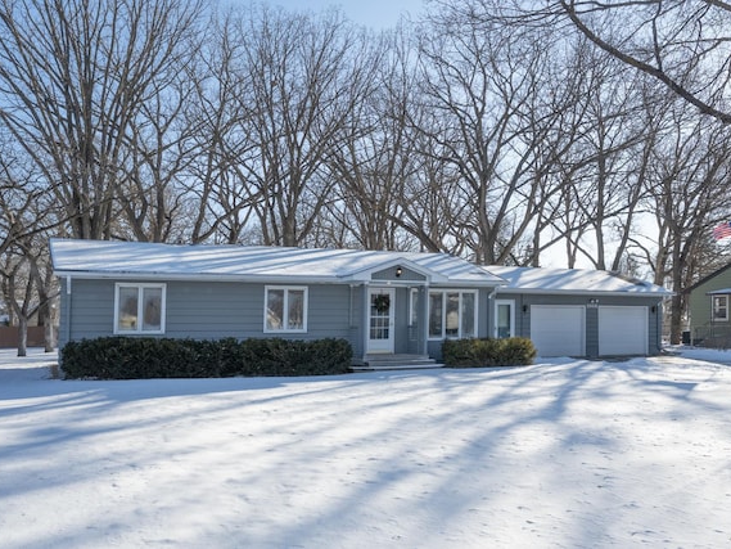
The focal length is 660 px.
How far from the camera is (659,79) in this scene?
44.2 feet

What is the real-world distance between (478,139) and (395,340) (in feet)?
42.3

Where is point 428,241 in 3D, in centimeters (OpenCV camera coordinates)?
(287, -152, 3008)

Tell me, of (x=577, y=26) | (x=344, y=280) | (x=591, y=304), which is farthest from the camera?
(x=591, y=304)

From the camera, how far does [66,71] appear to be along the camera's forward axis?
72.6 ft

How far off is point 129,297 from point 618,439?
10.9 m

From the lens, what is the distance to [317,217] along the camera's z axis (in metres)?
34.9

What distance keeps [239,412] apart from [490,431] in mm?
3397

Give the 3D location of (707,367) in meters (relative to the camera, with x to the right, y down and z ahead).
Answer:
(10.21, 2.76, 19.84)

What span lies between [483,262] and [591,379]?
16.8 meters

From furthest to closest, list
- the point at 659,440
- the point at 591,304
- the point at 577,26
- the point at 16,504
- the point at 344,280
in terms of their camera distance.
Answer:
1. the point at 591,304
2. the point at 344,280
3. the point at 577,26
4. the point at 659,440
5. the point at 16,504

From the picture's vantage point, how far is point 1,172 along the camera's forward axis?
914 inches

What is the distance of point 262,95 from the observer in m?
26.4

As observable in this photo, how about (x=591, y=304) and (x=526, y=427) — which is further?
(x=591, y=304)

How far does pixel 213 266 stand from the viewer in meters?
15.9

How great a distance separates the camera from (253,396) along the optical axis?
10.7m

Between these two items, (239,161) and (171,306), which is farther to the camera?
(239,161)

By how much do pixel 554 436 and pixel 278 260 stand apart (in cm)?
1098

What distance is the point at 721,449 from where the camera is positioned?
24.7 feet

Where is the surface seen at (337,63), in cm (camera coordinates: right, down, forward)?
(-114, -851, 2658)

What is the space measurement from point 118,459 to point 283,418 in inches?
111

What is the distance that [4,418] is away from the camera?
815cm
